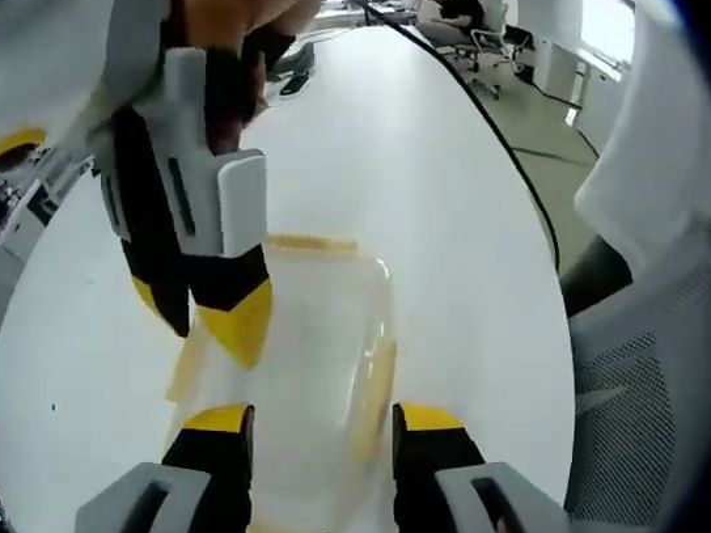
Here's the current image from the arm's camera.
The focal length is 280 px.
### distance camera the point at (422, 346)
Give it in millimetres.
Maybe 199 mm.

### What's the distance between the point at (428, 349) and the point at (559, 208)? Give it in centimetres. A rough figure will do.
I'd say 165 cm.

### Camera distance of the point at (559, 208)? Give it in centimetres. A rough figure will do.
129 cm from the camera.

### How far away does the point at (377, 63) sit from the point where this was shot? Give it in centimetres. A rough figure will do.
58 cm.

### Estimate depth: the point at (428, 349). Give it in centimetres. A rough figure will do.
Roughly 20 cm.

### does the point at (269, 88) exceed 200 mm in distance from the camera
Yes.

